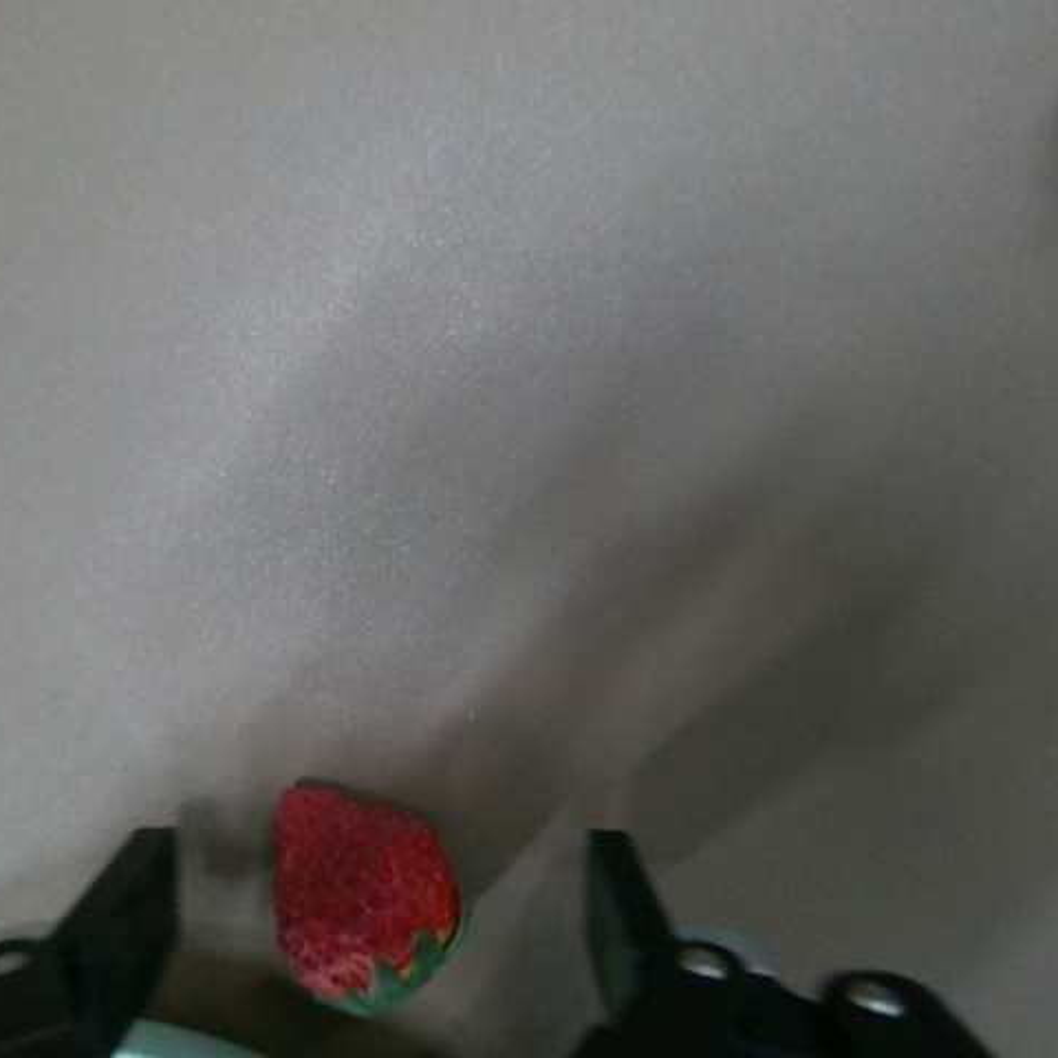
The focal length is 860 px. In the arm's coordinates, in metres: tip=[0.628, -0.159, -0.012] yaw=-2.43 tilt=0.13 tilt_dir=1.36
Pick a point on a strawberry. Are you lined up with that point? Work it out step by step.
Strawberry: pixel (371, 920)
Where the gripper would land: (380, 861)
Offset right in the image ~ 0.003 m
Offset up in the image ~ 0.004 m
Image right, in the arm's axes = (cos(yaw), sin(yaw)) = (cos(-2.43), sin(-2.43)) = (-0.757, -0.653)
Image up, in the arm's axes = (-sin(yaw), cos(yaw)) = (0.653, -0.757)
Move = offset right * image right + offset up * image up = 0.003 * (-0.757, -0.653) + 0.004 * (0.653, -0.757) = (0.000, -0.005) m
Target = tip + move = (0.628, -0.159) + (0.000, -0.005) = (0.628, -0.164) m
Distance to move = sqrt(0.000**2 + (-0.005)**2) = 0.005 m
Lined up (within 0.02 m)? 0.005 < 0.02, so yes
